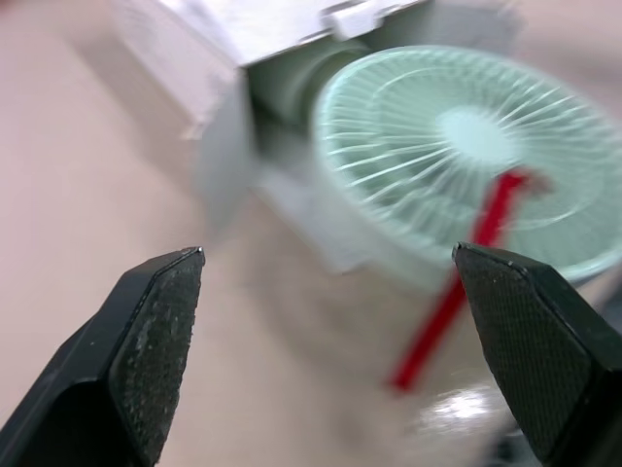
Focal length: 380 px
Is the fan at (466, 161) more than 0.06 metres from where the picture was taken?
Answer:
yes
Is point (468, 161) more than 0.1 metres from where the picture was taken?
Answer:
yes
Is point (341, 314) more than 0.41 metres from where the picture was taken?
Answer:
no
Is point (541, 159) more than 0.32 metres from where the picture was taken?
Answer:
no
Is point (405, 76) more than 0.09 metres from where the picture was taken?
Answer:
yes
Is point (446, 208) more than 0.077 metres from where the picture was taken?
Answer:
yes
